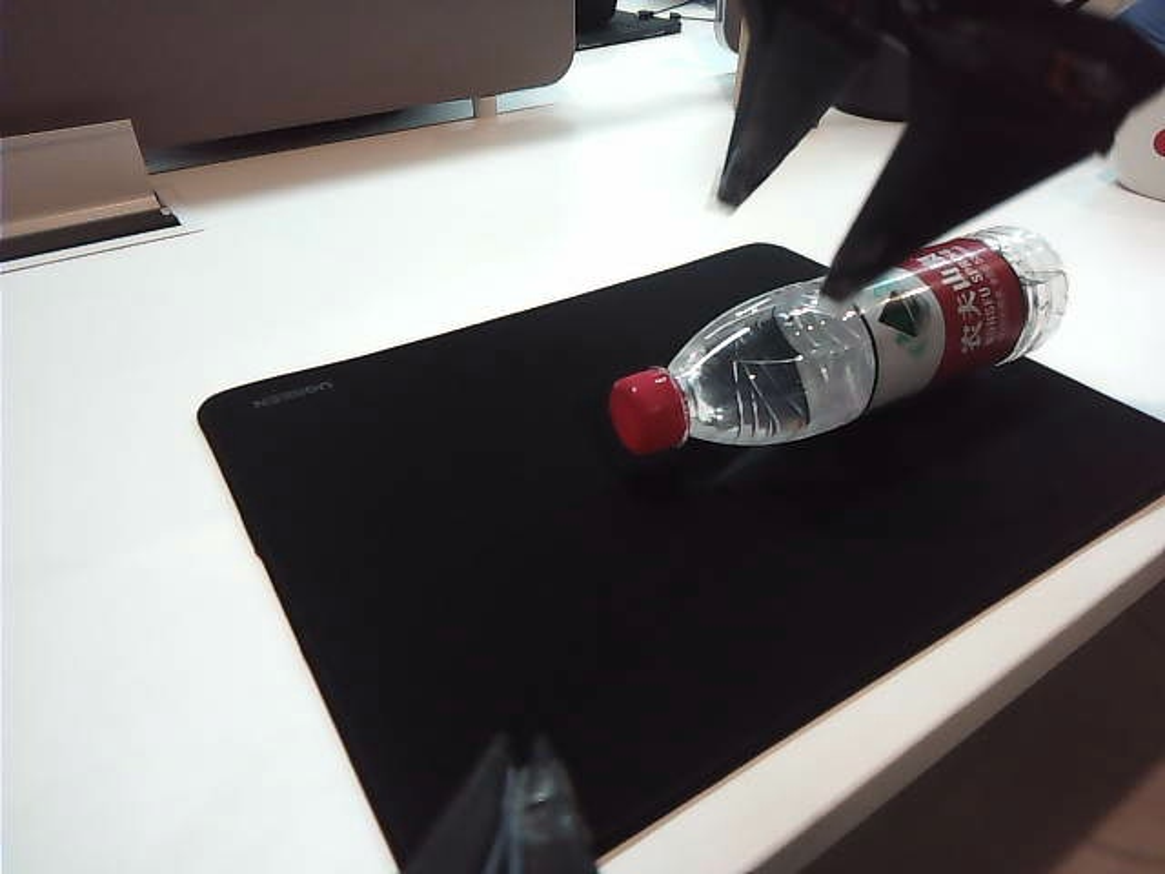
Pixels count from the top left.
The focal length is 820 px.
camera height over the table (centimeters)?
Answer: 21 centimetres.
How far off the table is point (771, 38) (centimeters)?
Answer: 16 centimetres.
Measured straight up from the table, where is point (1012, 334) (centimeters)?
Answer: 3 centimetres.
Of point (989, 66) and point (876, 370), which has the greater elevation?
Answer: Point (989, 66).
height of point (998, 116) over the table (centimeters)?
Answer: 15 centimetres.
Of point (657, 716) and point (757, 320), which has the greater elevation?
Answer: Point (757, 320).
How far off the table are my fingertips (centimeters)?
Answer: 13 centimetres.
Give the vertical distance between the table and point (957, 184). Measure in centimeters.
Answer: 13 centimetres.
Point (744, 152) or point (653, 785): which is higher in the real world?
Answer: Point (744, 152).
